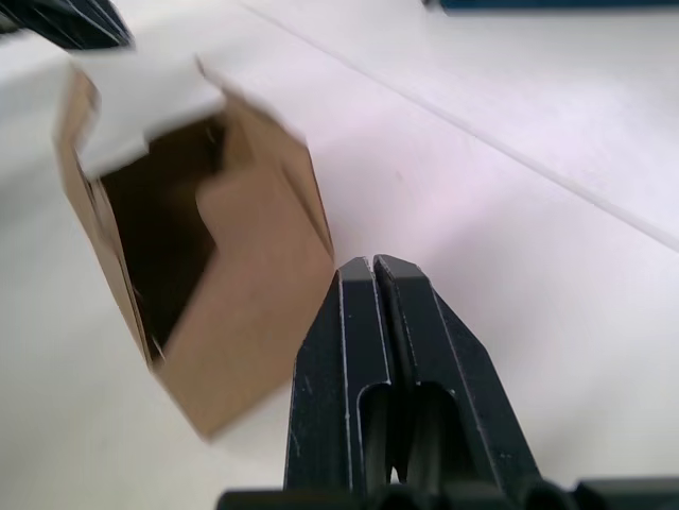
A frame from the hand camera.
How far off is the spot at pixel [353, 60] from whoever took this picture?
[A] 342 mm [B] 40 mm [C] 81 mm [D] 167 mm
A
From this vantage point, how far off is the spot at pixel [393, 324]?
[A] 121 mm [B] 69 mm
B
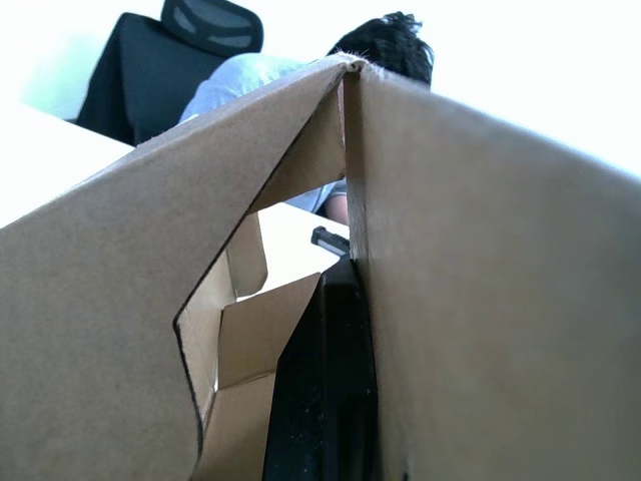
How far off is the person seen at [390, 45] from whoever took this picture?
[A] 361 mm [B] 1385 mm [C] 565 mm [D] 885 mm
D
From this vantage point, how far off is the spot at pixel [118, 42]?
[A] 444 mm [B] 893 mm
B
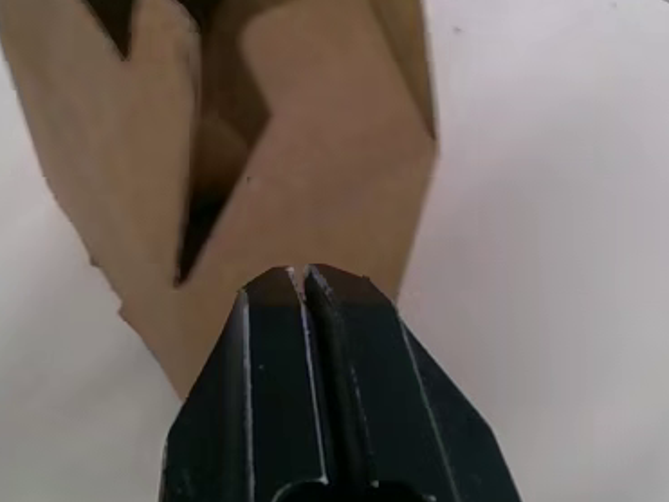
How far off is the spot at pixel [60, 399] from whoever took this picture?
[A] 177 mm [B] 329 mm
A
From this vantage point, how far off is the spot at pixel [73, 441]?
[A] 75 mm [B] 113 mm [C] 49 mm [D] 171 mm
D
